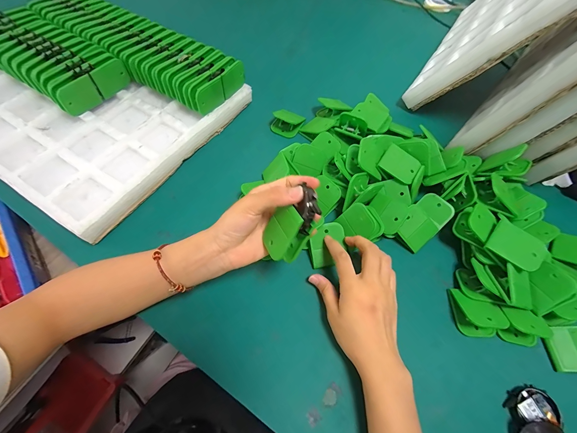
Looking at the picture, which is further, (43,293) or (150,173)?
(150,173)

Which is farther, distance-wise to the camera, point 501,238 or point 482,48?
point 482,48

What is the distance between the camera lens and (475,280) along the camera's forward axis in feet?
1.134

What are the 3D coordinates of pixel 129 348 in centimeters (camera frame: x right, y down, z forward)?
(-37.3, 31.0, 62.8)

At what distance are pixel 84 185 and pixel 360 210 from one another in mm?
375

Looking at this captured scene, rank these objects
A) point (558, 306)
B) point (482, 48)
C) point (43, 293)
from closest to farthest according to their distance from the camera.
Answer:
point (43, 293) → point (558, 306) → point (482, 48)

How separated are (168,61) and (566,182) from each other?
660 mm

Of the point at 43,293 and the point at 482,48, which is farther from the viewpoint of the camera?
the point at 482,48

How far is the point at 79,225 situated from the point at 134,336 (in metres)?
0.426

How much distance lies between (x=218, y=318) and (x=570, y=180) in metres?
0.564

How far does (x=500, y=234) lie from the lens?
32.9cm

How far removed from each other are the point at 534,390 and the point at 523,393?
13 millimetres

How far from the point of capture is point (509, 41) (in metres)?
0.361

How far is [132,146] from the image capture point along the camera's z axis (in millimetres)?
405

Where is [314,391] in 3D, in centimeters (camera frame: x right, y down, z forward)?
(2.7, 18.7, 28.7)

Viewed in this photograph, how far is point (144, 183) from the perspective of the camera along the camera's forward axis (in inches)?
14.56

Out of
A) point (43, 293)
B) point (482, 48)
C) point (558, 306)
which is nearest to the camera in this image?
point (43, 293)

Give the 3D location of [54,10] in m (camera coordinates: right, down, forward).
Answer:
(-0.413, -0.364, 0.473)

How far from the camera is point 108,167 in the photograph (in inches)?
15.19

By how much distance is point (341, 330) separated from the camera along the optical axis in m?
0.281

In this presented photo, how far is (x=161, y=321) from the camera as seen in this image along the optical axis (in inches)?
12.31

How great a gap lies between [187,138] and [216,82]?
0.099 m

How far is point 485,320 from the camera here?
30.5 centimetres
